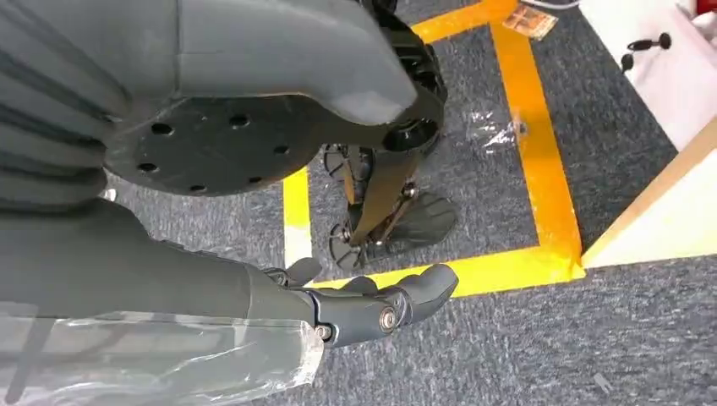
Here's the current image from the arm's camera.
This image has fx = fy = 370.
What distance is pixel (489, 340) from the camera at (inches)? Depth: 23.7 in.
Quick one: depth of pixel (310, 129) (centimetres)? 19.6 cm, roughly.
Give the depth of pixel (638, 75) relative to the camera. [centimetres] 60.7 cm, roughly.
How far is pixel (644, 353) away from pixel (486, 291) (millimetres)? It's about 229 mm.
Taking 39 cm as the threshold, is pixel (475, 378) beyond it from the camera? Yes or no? yes
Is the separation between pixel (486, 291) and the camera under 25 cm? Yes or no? no
